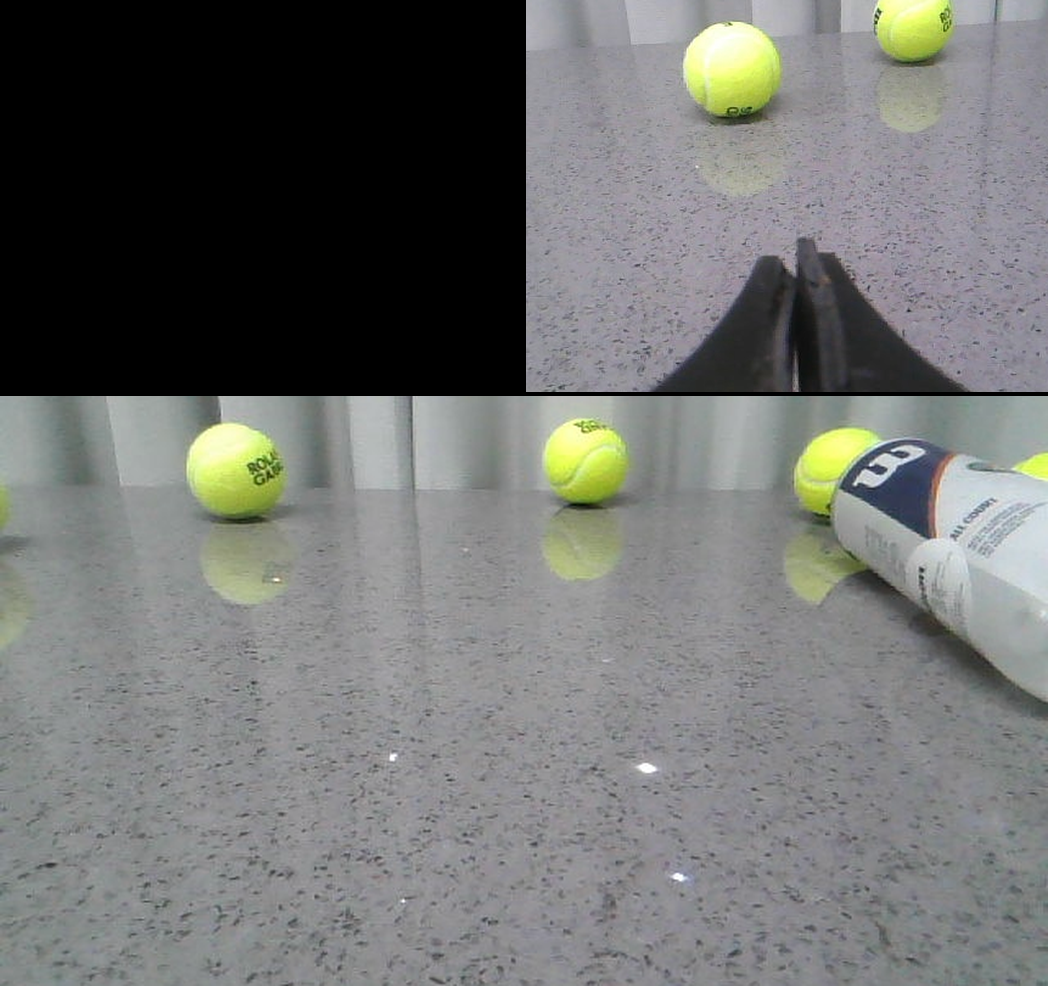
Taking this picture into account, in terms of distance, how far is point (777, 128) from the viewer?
0.42 metres

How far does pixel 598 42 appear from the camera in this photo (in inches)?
27.14

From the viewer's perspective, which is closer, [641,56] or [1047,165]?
[1047,165]

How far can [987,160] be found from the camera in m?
0.35

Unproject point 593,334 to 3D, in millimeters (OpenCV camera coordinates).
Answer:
(-77, 54, 243)

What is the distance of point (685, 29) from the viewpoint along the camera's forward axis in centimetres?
66.8

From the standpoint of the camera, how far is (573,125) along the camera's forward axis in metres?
0.47

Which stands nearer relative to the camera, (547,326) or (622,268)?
(547,326)

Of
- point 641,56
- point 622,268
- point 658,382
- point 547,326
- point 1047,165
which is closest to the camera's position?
point 658,382

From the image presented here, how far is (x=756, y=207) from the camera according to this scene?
1.068 feet

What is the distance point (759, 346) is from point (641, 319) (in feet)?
0.57

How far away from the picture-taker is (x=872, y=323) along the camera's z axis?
0.09 metres

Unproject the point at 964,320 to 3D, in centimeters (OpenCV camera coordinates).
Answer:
(6.8, 4.7, 23.1)

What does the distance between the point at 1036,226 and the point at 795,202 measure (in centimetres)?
12.1

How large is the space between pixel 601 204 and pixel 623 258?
0.06m

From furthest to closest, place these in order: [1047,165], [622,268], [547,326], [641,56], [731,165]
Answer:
[641,56] → [731,165] → [1047,165] → [622,268] → [547,326]

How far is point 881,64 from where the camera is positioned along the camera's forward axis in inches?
21.22

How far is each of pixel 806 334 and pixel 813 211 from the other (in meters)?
0.21

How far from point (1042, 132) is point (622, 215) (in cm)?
26.1

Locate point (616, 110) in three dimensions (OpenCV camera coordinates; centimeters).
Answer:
(-13.9, -7.0, 48.6)

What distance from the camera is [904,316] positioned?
23.6 centimetres

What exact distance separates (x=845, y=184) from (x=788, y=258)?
0.08 meters

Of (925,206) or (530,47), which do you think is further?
(530,47)
